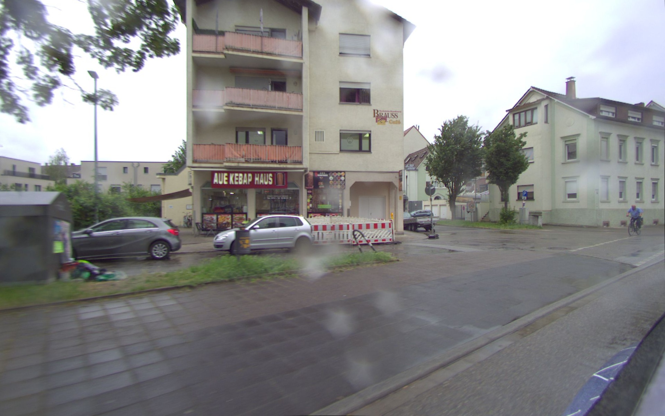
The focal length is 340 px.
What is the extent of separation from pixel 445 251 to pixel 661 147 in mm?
34500

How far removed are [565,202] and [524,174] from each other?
423 centimetres

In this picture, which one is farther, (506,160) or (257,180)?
(506,160)

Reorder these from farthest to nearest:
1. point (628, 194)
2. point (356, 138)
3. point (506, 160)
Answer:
point (628, 194), point (506, 160), point (356, 138)

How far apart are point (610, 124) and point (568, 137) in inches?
120

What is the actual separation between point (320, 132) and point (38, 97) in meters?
15.0

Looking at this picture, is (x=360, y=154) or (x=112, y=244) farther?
(x=360, y=154)

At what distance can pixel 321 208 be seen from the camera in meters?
24.1

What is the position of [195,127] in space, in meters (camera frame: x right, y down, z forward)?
(-7.17, -3.99, 18.53)

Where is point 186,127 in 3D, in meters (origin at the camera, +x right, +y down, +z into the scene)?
(-7.31, -3.80, 17.73)

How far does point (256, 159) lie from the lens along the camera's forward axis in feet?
62.3

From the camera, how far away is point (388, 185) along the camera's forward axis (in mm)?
22320

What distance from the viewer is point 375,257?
8.95m

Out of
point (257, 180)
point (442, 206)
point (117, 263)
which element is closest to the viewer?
point (117, 263)

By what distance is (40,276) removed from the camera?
612 cm

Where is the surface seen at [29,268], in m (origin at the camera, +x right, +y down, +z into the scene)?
(-5.27, 1.10, 6.06)

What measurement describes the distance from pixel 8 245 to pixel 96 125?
10.4 meters

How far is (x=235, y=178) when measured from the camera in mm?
19294

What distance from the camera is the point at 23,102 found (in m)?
6.19

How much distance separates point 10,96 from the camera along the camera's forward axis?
6.19 meters

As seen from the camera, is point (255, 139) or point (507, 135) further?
point (507, 135)

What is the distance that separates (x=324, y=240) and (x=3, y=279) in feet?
36.4

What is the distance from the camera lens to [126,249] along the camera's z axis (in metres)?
11.3
